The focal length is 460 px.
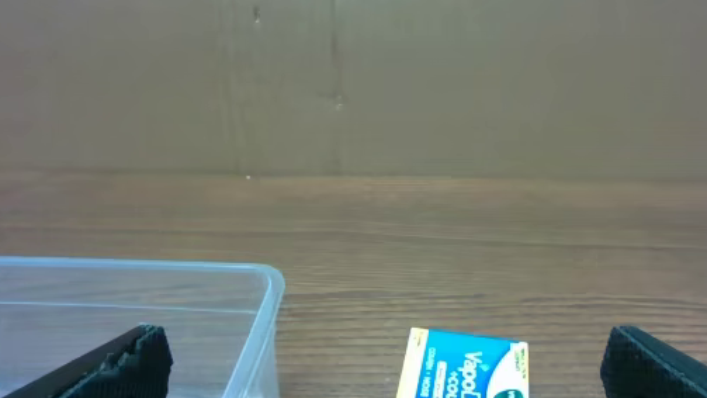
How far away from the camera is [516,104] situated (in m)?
0.583

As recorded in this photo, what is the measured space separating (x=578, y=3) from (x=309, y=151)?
0.391m

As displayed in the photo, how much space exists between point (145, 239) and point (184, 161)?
0.619 feet

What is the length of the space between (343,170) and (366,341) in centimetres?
32.8

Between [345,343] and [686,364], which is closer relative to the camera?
[686,364]

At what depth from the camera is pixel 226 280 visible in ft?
0.940

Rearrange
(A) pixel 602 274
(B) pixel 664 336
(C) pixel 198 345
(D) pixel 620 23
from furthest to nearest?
(D) pixel 620 23
(A) pixel 602 274
(B) pixel 664 336
(C) pixel 198 345

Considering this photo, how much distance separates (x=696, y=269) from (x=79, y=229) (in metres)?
0.654

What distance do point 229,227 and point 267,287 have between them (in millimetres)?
273

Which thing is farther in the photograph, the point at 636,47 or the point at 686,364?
the point at 636,47

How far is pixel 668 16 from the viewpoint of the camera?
1.698 feet

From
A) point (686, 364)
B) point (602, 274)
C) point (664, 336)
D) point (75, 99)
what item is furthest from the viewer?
point (75, 99)

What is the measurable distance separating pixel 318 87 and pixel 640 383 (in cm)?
56.6

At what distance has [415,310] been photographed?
0.389 meters

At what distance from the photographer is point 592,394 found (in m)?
0.302

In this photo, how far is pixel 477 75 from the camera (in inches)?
22.58

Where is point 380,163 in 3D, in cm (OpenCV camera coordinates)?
(3.8, -5.0, 63.9)

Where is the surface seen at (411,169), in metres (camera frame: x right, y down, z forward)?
(0.082, -0.042, 0.637)

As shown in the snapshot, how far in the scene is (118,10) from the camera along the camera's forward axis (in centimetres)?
59.5

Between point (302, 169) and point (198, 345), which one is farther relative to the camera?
point (302, 169)

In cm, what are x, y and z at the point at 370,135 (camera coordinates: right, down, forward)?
(2.4, -8.7, 62.4)

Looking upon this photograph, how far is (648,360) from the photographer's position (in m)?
0.076

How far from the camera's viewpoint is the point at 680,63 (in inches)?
21.13
